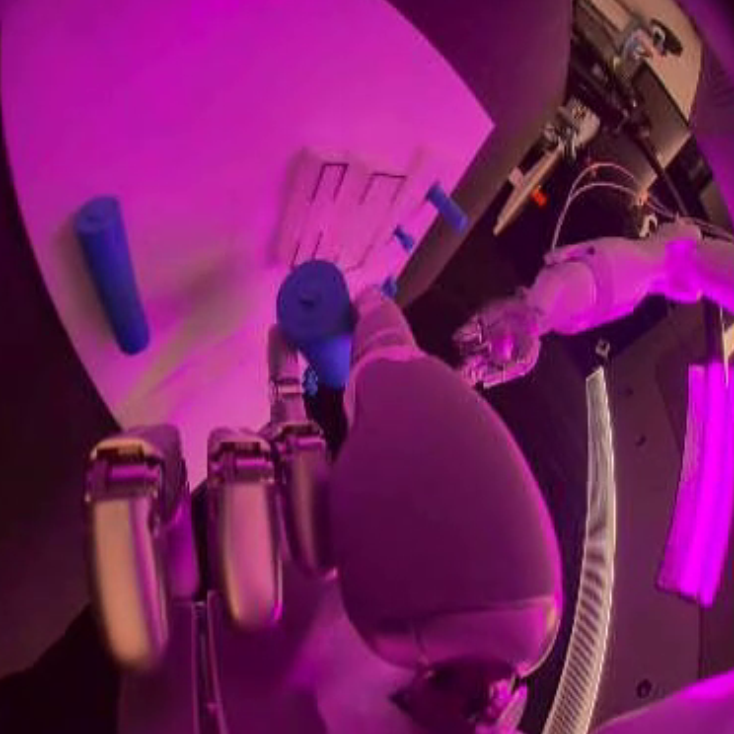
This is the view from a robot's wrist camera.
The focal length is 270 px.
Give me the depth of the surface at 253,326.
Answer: ~18 cm
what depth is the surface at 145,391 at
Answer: ~12 cm
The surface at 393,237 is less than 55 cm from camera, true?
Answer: yes
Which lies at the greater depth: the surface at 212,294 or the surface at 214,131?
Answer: the surface at 212,294
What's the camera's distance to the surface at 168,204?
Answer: ~7 cm
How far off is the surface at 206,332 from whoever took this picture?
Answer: ~14 cm
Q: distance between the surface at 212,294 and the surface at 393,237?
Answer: ~20 cm
